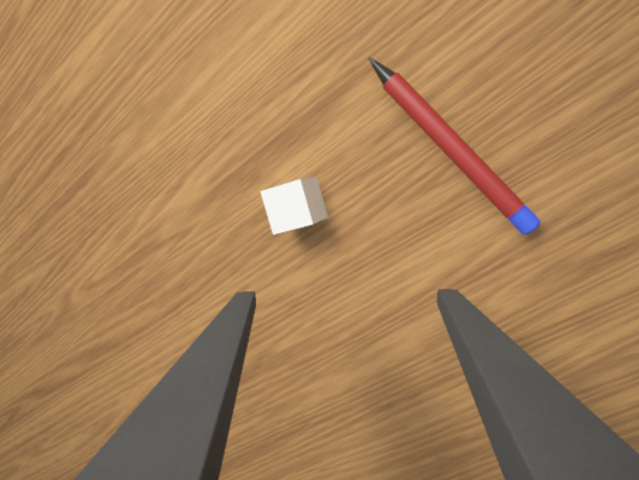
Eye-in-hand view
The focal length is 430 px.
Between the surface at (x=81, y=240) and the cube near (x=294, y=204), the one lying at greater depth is the surface at (x=81, y=240).
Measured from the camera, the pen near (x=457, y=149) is 197 mm away.
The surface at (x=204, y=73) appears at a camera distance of 245 mm.
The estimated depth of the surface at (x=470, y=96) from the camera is 200 mm.
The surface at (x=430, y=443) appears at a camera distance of 242 mm.
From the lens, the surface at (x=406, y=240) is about 224 mm away.
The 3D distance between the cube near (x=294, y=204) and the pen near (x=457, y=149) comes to 83 mm.
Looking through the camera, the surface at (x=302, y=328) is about 256 mm away.
